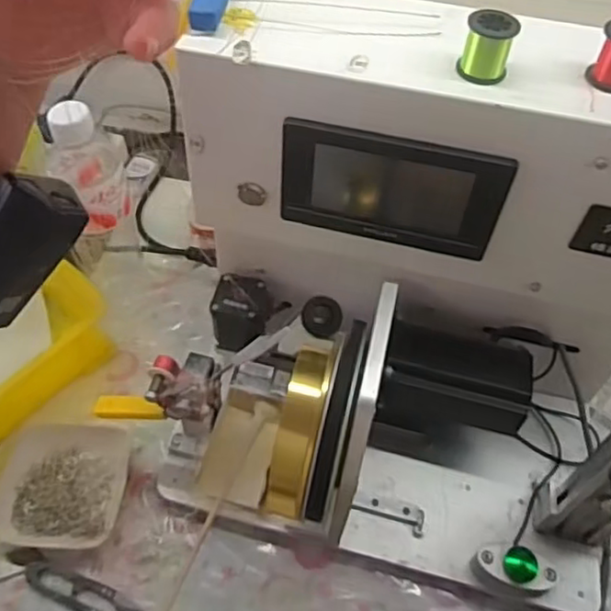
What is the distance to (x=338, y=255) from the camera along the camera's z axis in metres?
0.54

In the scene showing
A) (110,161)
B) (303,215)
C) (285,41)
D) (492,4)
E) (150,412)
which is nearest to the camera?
(285,41)

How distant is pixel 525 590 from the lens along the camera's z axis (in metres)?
0.49

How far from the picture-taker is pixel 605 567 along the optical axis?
1.706ft

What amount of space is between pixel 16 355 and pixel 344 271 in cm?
32.4

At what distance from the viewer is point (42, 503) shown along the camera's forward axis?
53.3 cm

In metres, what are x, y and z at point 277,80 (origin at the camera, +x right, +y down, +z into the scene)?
(-0.016, -0.130, 0.347)

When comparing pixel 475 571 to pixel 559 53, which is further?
pixel 475 571

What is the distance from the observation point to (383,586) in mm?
524

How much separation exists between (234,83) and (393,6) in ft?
0.39

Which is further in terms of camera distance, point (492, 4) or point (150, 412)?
point (492, 4)

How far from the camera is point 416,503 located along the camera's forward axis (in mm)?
538

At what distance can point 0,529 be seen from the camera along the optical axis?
0.52m

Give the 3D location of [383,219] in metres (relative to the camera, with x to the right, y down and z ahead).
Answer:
(0.059, -0.068, 0.478)

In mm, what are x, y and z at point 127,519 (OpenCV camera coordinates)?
(-145, 169, 541)

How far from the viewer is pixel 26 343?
61.5cm

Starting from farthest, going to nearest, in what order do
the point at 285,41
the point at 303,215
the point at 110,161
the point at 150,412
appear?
the point at 110,161 → the point at 150,412 → the point at 303,215 → the point at 285,41

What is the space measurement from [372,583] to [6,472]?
0.31 meters

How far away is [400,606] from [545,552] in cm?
11.9

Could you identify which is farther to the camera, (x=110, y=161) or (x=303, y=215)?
(x=110, y=161)

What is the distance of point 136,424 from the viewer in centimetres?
57.9

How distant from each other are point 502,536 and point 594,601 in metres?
0.07

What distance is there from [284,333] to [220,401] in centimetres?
13.0
